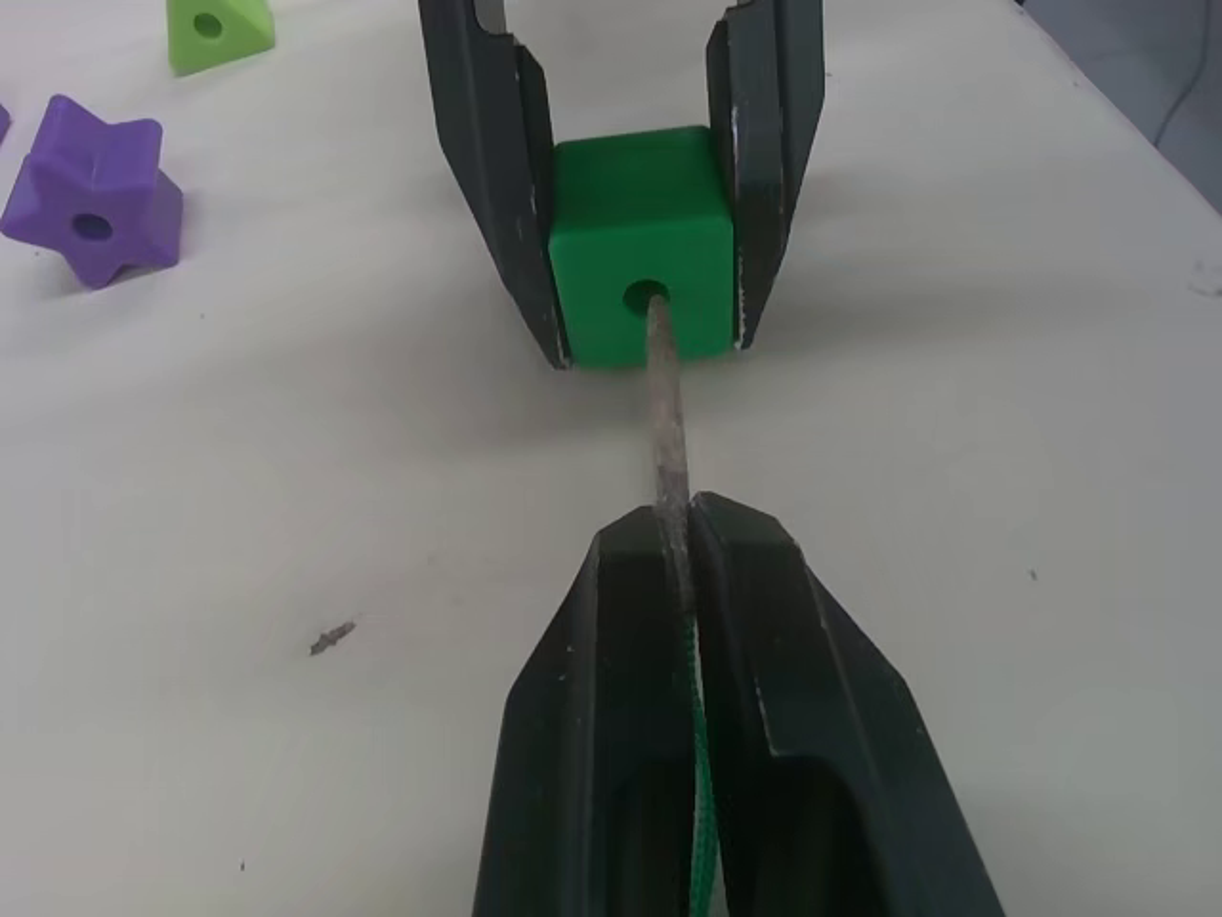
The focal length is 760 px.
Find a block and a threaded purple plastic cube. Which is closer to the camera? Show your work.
Block: at (642, 228), depth ≈ 11.3 cm
Threaded purple plastic cube: at (90, 199), depth ≈ 16.1 cm
Compare the depths: 11.3 < 16.1
Closer: block
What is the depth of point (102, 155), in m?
0.165
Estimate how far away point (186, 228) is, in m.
0.185
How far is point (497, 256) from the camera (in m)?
0.121
